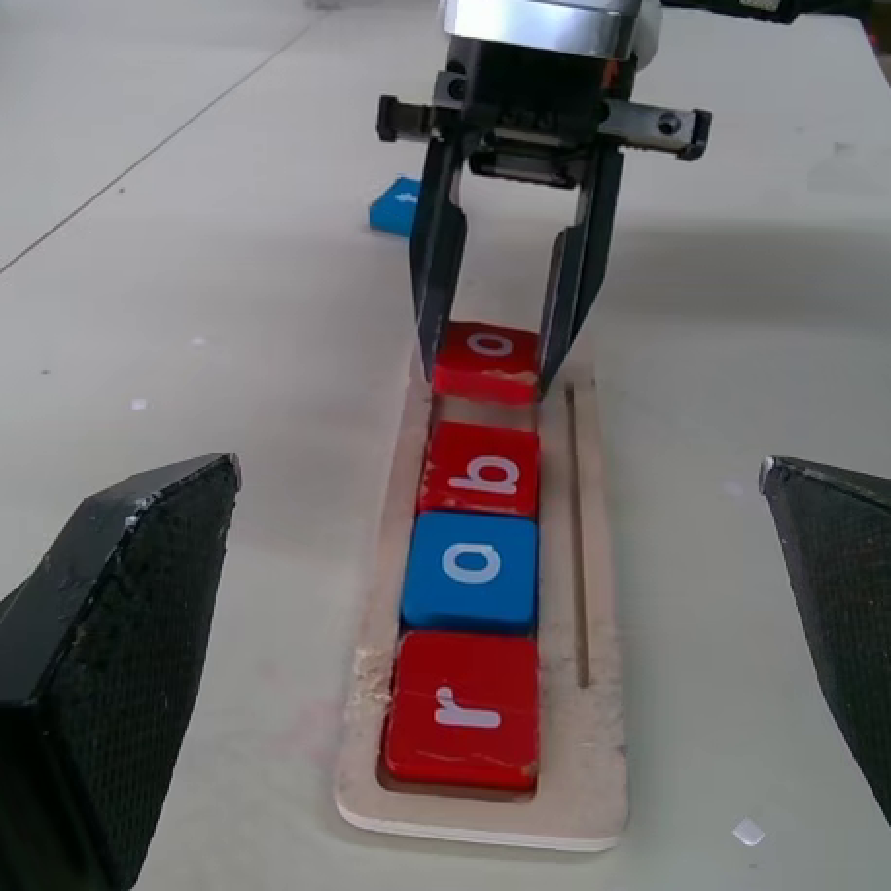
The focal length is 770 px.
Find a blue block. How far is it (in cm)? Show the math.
Location: (473, 561)
Edge pixels: (407, 569), (535, 576)
Apparent size = √((535 − 407)² + (576 − 569)²) = 128 px
True size ≈ 3.1 cm
Depth = focal length × true size / apparent size = 770 × 3.1 / 128 = 18.6 cm
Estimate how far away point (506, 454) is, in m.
0.212
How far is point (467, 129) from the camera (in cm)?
21.6
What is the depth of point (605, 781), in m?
0.152
